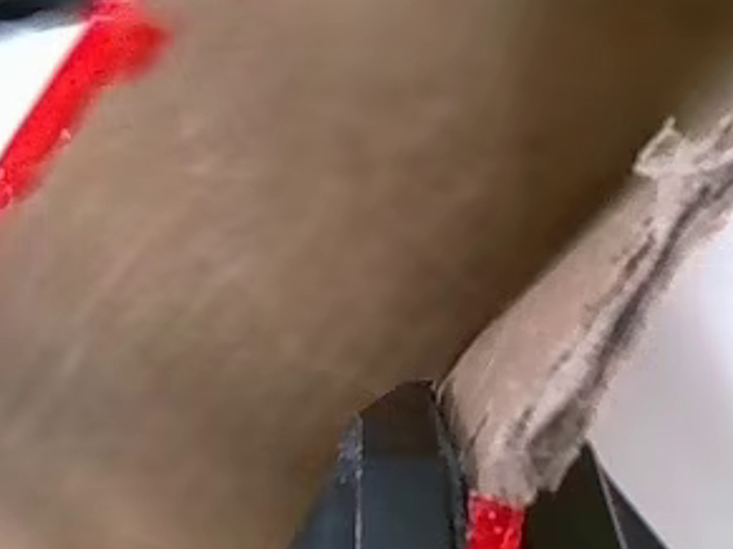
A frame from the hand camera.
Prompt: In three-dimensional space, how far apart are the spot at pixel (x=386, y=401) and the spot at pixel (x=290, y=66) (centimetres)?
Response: 3.5 centimetres

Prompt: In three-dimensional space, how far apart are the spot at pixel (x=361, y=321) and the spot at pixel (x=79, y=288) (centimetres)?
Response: 2.9 centimetres

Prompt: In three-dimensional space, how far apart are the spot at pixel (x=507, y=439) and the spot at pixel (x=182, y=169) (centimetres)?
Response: 4.7 centimetres

